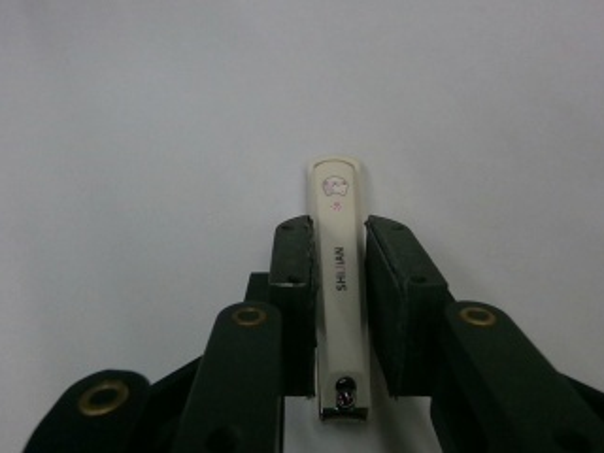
Q: Please tell me the depth of point column 93, row 425 as seen from the camera. Give it in centimeters.
A: 5.1 cm
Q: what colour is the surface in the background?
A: pale grey
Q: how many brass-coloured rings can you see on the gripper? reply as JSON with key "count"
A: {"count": 3}
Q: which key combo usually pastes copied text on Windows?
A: Ctrl+V
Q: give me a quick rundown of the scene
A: A dark gripper reaches in from the bottom of the frame, with a slim cream nail clipper between its two jaws. The clipper has a small printed picture near the top and lettering along its length. The background is a plain pale grey surface with nothing else on it.
Q: is the slim cream-coloured nail clipper at pixel column 340, row 284 closer than 20 cm to the camera
Answer yes or no.
A: yes
Q: what is distance of point column 231, row 242 to the camera
Give it in centimeters.
A: 11.7 cm
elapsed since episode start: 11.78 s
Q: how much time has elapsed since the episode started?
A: 11.78 s
